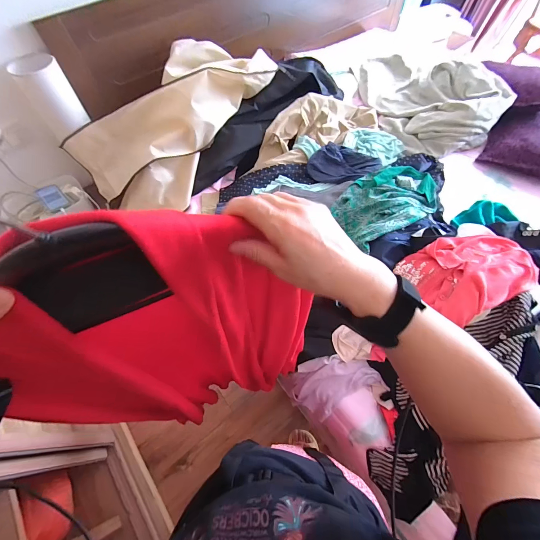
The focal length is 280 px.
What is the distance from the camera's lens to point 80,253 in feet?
0.647

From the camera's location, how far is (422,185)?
927mm

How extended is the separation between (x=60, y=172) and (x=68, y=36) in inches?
19.06

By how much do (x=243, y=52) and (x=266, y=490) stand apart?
4.976ft

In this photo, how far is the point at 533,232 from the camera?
846 millimetres

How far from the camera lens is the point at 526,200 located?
38.34 inches

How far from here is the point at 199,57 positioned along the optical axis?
1.033 meters

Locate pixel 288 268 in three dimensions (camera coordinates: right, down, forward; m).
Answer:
(0.016, -0.001, 0.233)

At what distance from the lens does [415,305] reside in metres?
0.222

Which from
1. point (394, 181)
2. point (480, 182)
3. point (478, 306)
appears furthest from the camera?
point (480, 182)

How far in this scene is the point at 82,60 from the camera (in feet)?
3.037

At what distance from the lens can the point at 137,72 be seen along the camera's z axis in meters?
1.098

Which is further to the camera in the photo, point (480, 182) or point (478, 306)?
point (480, 182)

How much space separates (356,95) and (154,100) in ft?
2.953

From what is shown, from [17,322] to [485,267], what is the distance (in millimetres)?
861

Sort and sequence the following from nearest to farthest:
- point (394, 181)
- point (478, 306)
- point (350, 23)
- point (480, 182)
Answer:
point (478, 306), point (394, 181), point (480, 182), point (350, 23)

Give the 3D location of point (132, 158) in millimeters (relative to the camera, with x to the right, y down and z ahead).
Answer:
(-536, -435, 1091)

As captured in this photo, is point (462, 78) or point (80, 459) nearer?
point (80, 459)

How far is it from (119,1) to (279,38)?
26.86 inches

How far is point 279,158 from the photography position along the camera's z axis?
3.561ft

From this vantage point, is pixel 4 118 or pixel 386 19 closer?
pixel 4 118

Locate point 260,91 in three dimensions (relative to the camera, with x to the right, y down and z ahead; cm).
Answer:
(-3.8, -71.2, 111.2)

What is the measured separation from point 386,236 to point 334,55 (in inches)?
43.90
